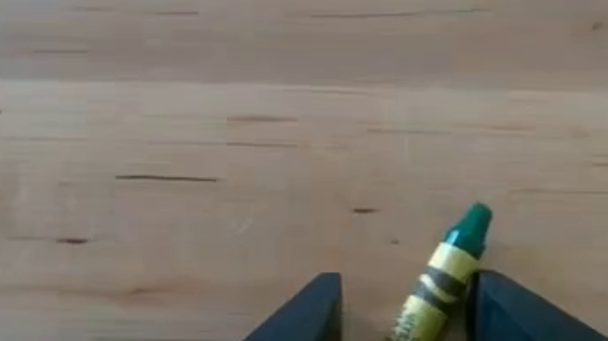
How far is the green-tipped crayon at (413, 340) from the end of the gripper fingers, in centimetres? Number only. 1.0
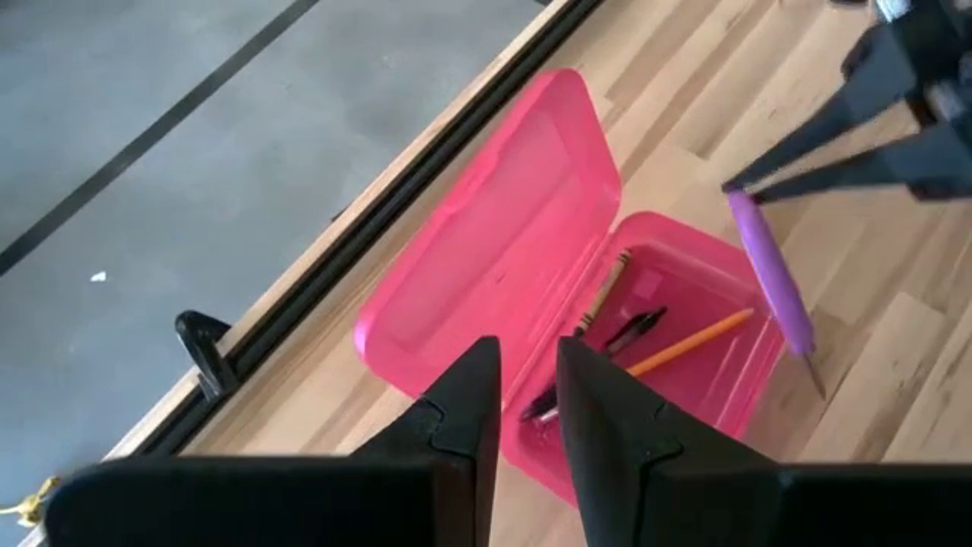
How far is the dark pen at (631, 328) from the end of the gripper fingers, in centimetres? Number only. 30.6
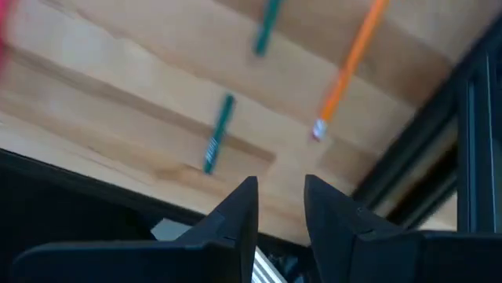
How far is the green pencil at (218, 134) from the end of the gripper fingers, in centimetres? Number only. 12.2
